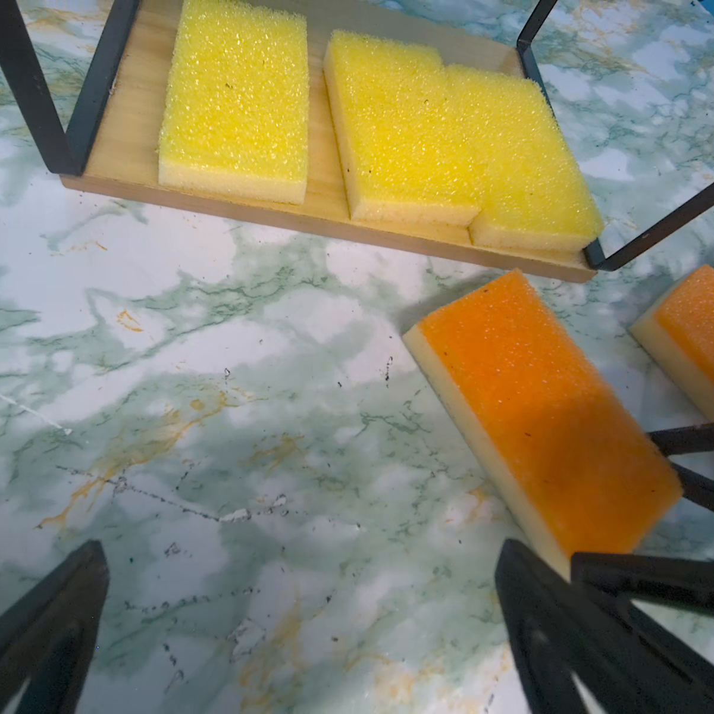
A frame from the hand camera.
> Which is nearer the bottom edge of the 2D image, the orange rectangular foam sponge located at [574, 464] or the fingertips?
the fingertips
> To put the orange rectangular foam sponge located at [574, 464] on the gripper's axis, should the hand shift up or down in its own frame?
down
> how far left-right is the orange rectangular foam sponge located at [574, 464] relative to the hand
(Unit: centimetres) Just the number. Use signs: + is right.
+11.4
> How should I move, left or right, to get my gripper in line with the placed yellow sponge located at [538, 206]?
right
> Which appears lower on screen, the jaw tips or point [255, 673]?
point [255, 673]
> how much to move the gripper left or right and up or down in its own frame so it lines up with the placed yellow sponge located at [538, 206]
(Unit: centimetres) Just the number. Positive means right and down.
[+12.7, -4.8]
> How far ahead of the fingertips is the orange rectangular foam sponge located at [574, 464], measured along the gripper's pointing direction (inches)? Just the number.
2.5
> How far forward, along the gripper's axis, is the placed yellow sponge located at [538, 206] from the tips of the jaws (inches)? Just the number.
6.0
